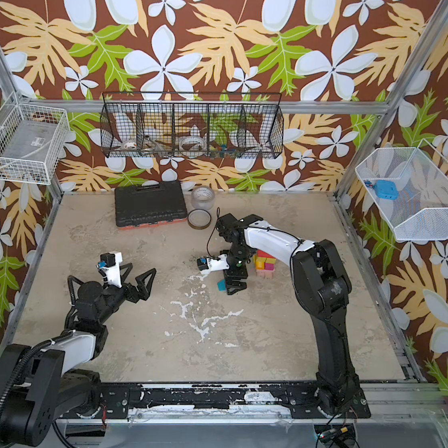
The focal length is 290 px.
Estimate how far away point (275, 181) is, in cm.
122.0
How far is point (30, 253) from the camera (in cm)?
105.9
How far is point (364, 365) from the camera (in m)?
0.818
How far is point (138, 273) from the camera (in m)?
0.997
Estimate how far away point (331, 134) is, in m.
1.055
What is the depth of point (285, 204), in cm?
119.8
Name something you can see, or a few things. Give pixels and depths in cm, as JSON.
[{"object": "black red tool case", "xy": [152, 204], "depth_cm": 114.6}, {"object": "white mesh basket", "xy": [433, 198], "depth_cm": 78.4}, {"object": "white tape roll in basket", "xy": [188, 142], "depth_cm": 99.8}, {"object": "clear tape roll", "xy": [203, 197], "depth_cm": 121.3}, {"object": "white wire basket", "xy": [26, 144], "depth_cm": 87.6}, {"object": "blue object in basket", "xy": [384, 189], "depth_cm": 87.1}]
